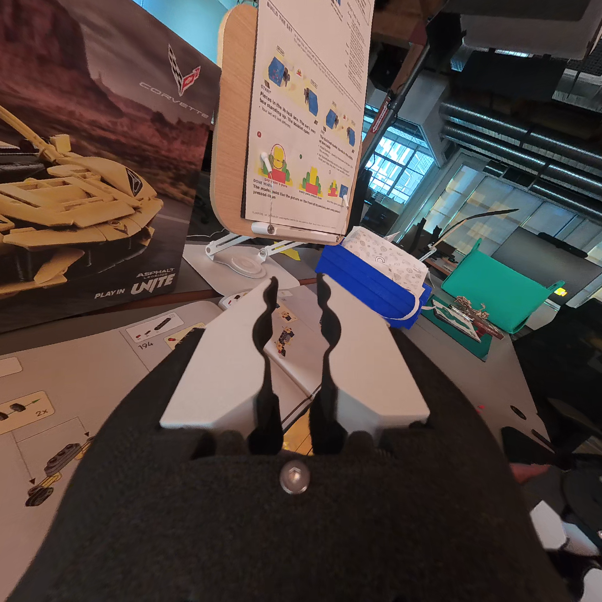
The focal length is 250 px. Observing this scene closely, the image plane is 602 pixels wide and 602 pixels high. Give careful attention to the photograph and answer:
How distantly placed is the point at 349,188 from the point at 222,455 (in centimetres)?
54.6

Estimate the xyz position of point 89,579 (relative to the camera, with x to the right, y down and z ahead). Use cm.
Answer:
(-3.2, 4.2, 3.8)

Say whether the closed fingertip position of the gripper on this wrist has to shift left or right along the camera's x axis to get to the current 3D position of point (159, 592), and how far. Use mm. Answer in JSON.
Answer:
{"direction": "left", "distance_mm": 21}

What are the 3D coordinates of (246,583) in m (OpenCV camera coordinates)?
(-0.008, 0.042, 0.038)

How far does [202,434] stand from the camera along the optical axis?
0.06 m

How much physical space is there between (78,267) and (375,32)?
5583 mm

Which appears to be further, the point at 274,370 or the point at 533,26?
the point at 533,26

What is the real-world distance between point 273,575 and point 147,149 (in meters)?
0.29

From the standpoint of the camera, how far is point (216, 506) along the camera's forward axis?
46 millimetres

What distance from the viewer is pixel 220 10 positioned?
12.333 ft

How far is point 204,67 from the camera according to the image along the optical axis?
0.23 m

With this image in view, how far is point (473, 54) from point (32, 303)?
3.403ft

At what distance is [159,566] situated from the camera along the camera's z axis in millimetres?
39

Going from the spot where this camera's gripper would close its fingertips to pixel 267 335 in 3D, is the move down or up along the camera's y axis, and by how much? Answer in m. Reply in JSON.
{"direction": "down", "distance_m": 0.029}

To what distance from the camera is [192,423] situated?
0.207ft

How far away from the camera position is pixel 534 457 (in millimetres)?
441

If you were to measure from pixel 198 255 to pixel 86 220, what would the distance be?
0.25m

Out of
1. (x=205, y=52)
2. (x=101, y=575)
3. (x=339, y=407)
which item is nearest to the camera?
(x=101, y=575)

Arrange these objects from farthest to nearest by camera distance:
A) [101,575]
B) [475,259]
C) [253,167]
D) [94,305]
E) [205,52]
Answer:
[205,52]
[475,259]
[253,167]
[94,305]
[101,575]

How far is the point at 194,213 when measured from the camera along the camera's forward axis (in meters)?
2.44

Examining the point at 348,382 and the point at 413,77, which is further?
the point at 413,77

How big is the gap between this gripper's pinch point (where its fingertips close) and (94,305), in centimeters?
24.7

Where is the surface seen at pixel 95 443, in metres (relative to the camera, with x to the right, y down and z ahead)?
(-0.048, 0.033, 0.059)

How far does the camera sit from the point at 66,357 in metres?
0.22

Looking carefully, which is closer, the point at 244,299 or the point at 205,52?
the point at 244,299

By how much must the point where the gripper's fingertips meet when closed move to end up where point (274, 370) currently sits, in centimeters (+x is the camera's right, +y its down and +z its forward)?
(-3.2, 9.9, 15.4)

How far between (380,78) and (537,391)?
19.840 ft
